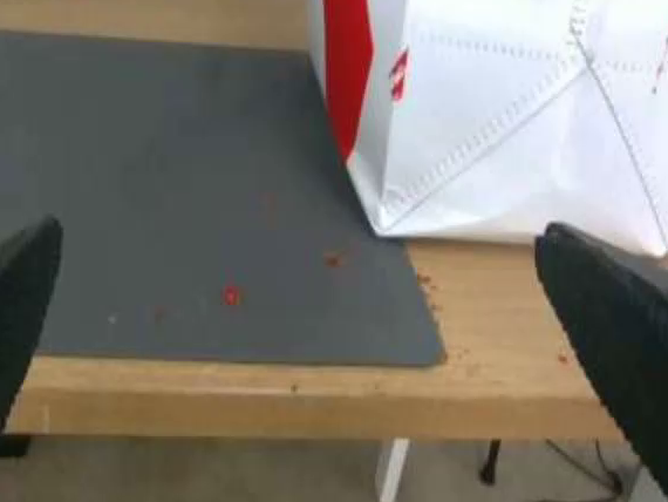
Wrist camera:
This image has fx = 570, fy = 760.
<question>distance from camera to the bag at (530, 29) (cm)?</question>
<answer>31.6</answer>
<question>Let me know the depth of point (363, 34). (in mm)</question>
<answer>335</answer>
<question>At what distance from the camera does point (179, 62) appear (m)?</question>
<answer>0.550</answer>
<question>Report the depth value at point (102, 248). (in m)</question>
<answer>0.307</answer>
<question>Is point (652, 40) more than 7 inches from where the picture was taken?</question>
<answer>Yes</answer>
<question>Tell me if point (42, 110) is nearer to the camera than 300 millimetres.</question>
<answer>No</answer>
